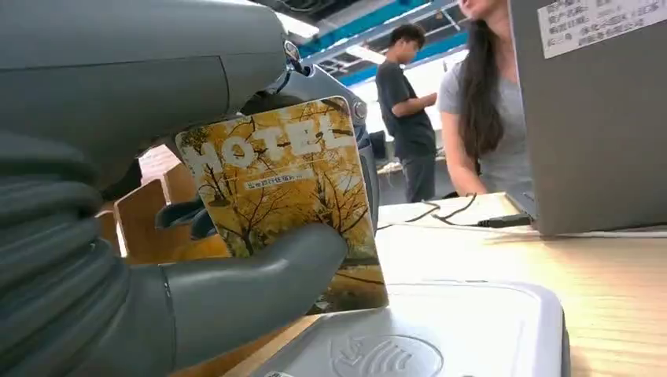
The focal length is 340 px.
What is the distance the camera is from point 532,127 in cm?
21.8

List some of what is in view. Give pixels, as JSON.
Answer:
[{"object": "sensor", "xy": [448, 331]}, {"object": "yellow hotel card", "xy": [283, 181]}]
